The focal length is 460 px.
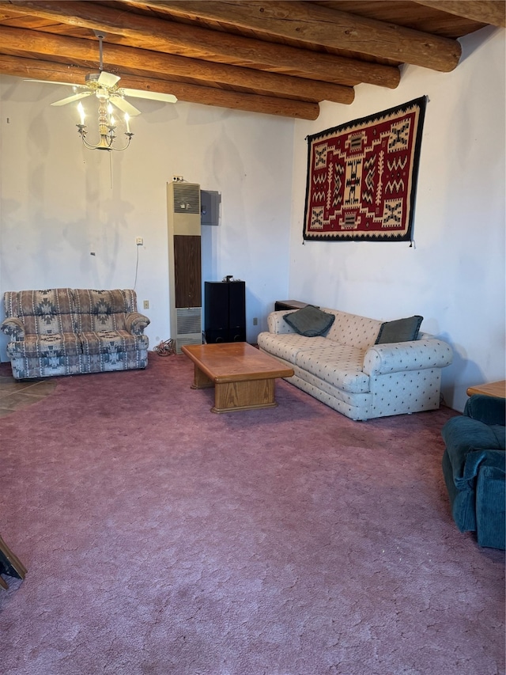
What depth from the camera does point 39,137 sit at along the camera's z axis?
193 inches

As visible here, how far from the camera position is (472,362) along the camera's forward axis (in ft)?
12.1

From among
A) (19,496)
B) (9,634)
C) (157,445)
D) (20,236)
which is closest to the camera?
(9,634)

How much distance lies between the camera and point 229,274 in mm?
6008

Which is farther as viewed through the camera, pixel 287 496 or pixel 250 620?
pixel 287 496

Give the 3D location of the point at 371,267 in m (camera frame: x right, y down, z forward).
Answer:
(1.22, -0.72, 4.74)

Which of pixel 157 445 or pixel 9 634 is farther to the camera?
pixel 157 445

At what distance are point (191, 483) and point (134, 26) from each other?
3295mm

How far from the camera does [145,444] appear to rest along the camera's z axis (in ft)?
10.3

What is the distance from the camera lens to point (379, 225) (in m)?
4.55

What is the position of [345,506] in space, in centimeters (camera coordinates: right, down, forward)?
(49, 90, 246)

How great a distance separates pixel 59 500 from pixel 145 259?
3600 mm

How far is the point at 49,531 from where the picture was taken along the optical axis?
86.4 inches

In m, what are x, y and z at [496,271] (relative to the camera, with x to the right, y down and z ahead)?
(1.81, -0.49, 3.42)

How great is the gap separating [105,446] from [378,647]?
6.87 feet

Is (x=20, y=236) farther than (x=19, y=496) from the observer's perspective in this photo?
Yes

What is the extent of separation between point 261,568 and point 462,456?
1.04 meters

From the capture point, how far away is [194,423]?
11.5 feet

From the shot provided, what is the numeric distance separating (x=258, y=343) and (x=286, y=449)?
216 cm

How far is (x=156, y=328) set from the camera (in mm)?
5770

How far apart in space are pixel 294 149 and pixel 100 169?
2.49 meters

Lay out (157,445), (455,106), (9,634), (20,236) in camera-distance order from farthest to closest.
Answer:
(20,236) → (455,106) → (157,445) → (9,634)

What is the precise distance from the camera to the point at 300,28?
3.20 meters
